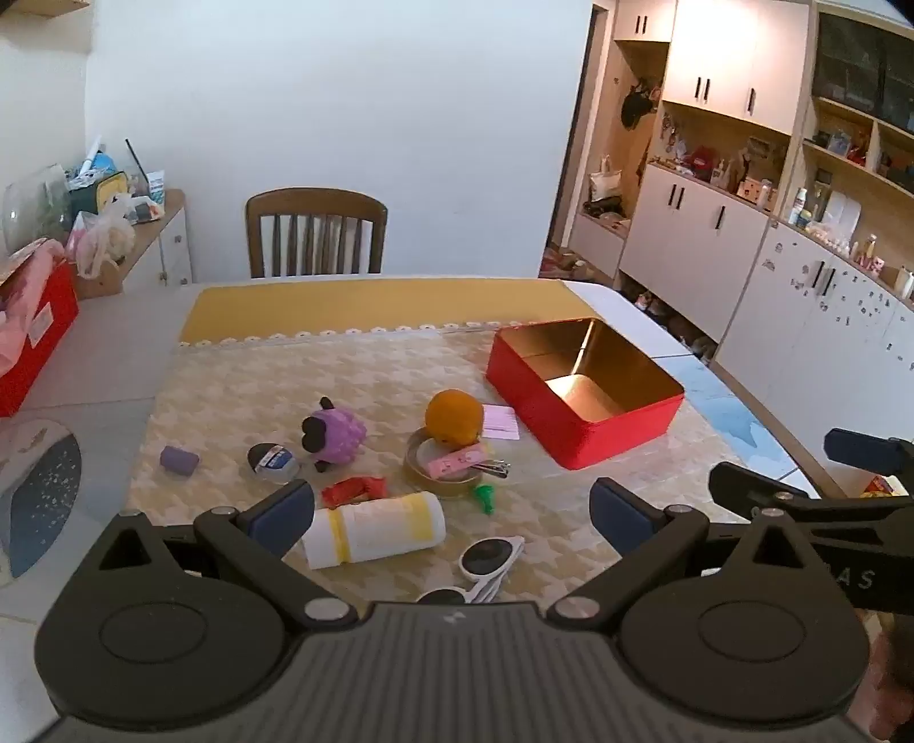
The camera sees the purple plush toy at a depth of 36 cm.
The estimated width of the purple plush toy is 6 cm.
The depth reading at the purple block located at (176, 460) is 33 cm.
